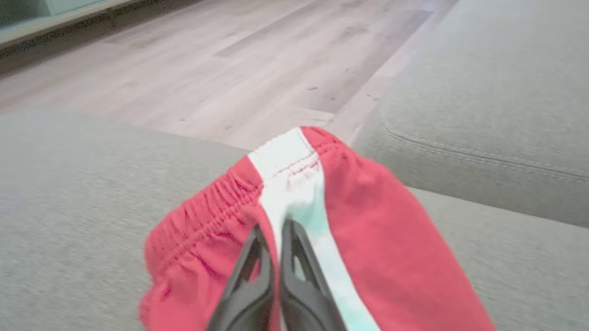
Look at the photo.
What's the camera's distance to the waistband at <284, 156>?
The waistband at <284, 156> sits about 0.124 m away.
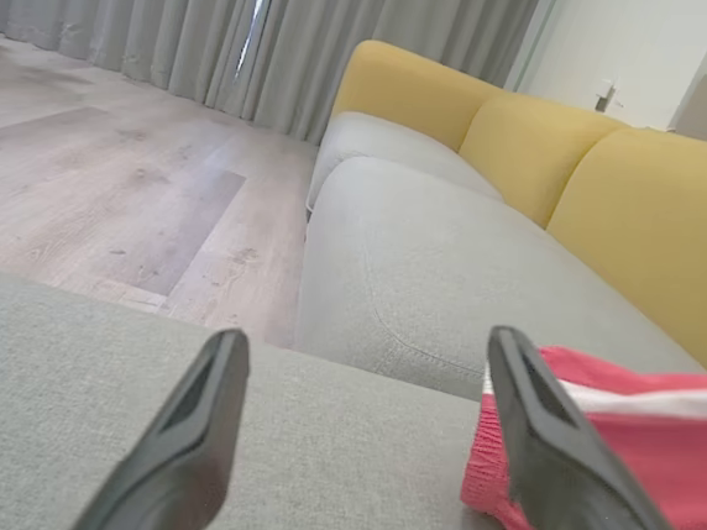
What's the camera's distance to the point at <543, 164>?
The point at <543, 164> sits about 1.793 m away.
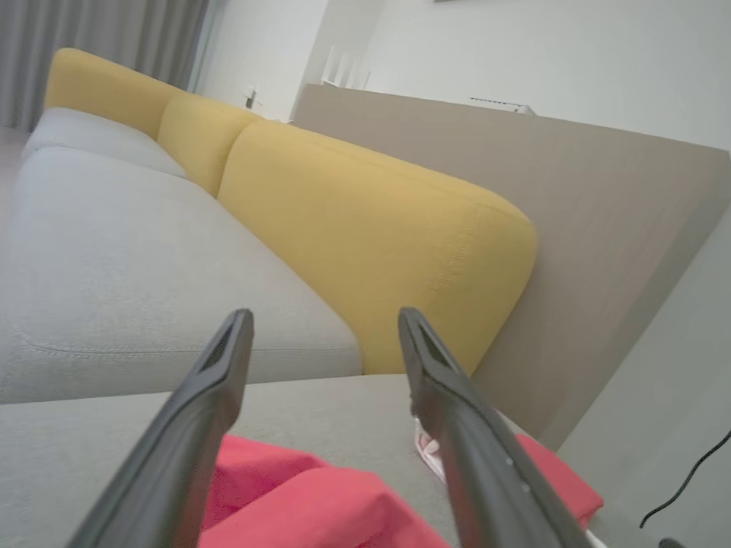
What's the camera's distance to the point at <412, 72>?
The point at <412, 72> sits about 1.588 m away.
